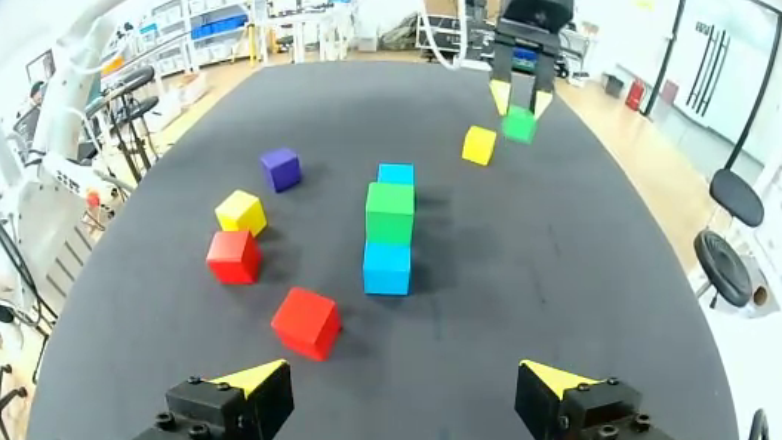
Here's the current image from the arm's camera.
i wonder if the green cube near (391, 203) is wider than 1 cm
Yes.
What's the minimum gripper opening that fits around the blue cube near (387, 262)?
2.9 cm.
